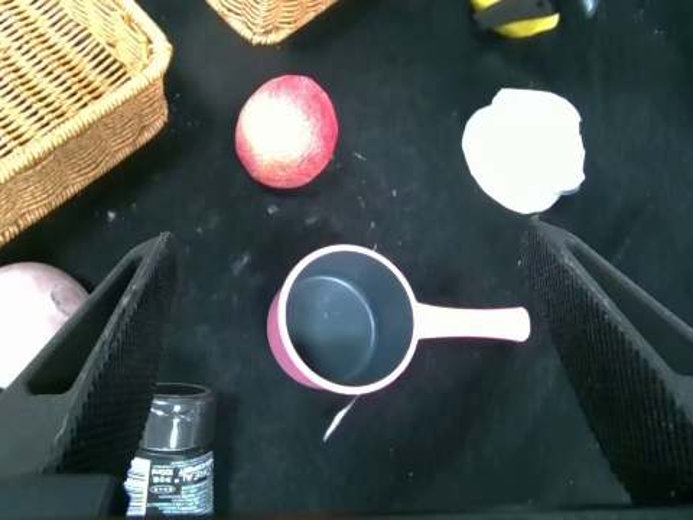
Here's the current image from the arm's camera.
<question>How far away from the viewer does the surface at (38, 292) sit, in centimeters? Just the number.</question>
<answer>22.5</answer>
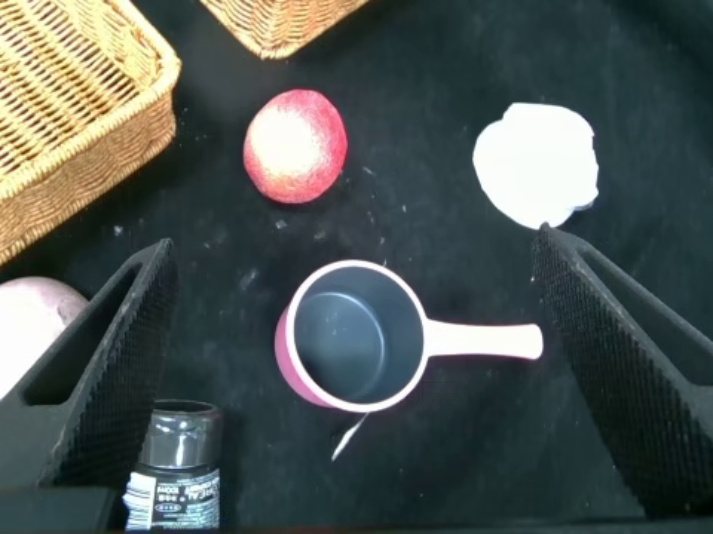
<question>How far away from the viewer does the surface at (36, 217) sit, in centimeters? Just the number.</question>
<answer>26.2</answer>
